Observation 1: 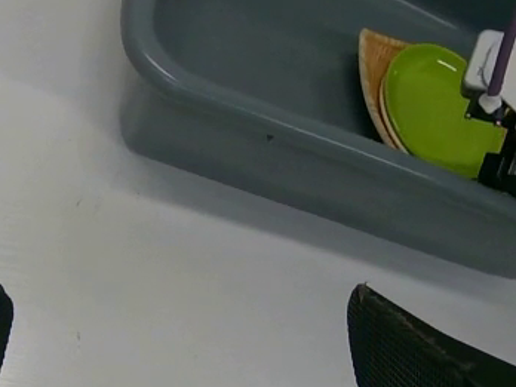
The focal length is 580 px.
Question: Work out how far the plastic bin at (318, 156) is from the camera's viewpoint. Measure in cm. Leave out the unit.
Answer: 41.1

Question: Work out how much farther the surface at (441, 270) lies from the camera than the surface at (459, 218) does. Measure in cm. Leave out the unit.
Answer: 11.5

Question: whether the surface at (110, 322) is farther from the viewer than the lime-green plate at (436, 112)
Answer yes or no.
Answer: No.

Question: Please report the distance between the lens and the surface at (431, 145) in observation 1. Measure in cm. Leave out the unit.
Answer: 60.9

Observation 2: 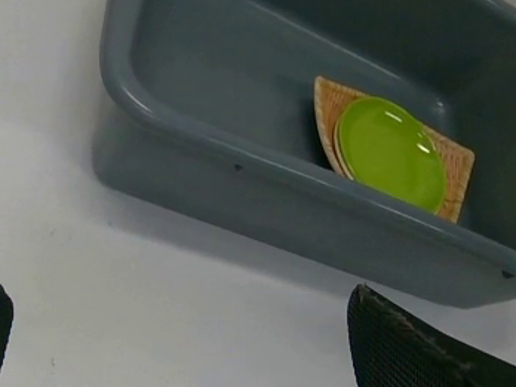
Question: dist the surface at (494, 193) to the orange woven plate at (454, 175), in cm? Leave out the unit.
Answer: 5.2

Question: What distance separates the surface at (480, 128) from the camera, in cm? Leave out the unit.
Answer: 75.1

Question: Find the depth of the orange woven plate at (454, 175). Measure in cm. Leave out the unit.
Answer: 69.3

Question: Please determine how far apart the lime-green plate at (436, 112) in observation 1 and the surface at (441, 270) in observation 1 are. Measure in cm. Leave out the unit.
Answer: 16.5

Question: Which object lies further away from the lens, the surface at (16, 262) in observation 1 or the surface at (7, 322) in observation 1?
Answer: surface at (16, 262) in observation 1

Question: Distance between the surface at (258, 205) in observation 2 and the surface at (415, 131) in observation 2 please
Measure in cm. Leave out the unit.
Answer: 29.5

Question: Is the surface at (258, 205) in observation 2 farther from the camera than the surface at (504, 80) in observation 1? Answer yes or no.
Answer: Yes.

